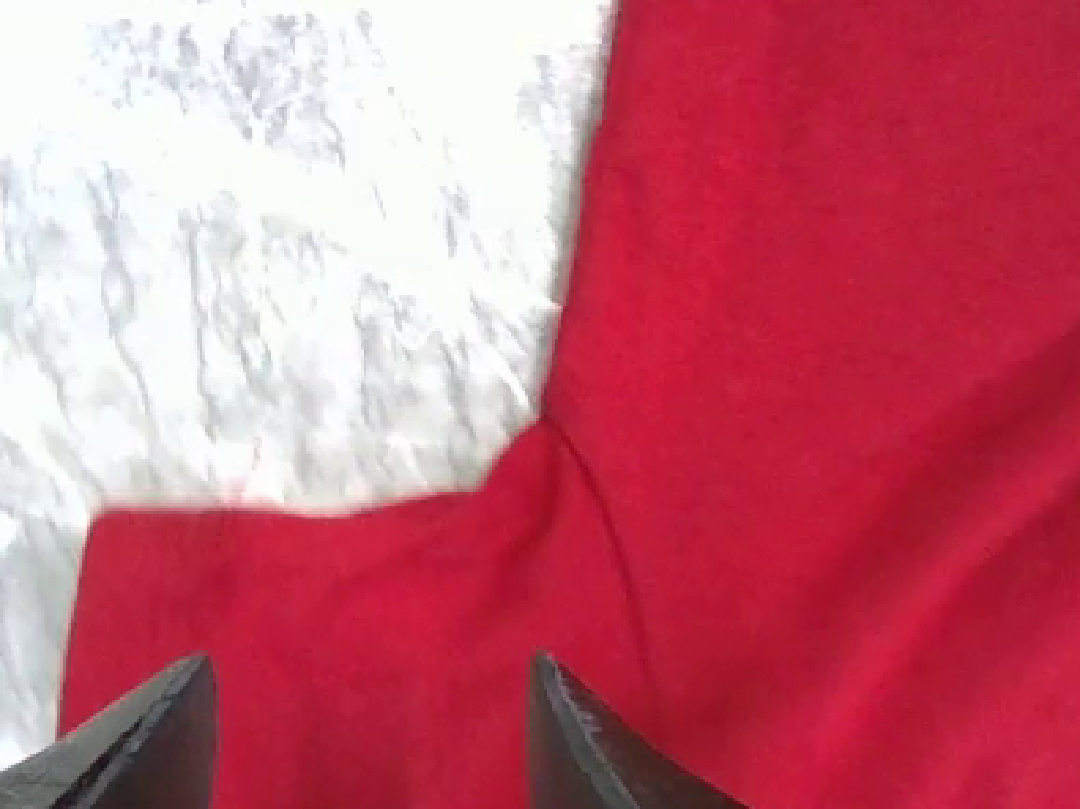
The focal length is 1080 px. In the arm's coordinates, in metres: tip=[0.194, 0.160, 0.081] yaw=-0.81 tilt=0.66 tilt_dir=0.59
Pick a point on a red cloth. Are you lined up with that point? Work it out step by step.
Red cloth: pixel (879, 501)
Spot straight below the gripper: (337, 565)
Error right in the image ≈ 0.114 m
Error up in the image ≈ 0.011 m
Image right, in the arm's axes = (cos(yaw), sin(yaw)) = (cos(-0.81), sin(-0.81)) = (0.689, -0.724)
Image up, in the arm's axes = (-sin(yaw), cos(yaw)) = (0.724, 0.689)
Move = error right × image right + error up × image up = 0.114 × (0.689, -0.724) + 0.011 × (0.724, 0.689) = (0.087, -0.075) m
New position = tip + move = (0.194, 0.160) + (0.087, -0.075) = (0.281, 0.085) m
Length of the move = √(0.087² + (-0.075)²) = 0.115 m
Lined up (within 0.02 m)? 0.115 ≥ 0.02, so no
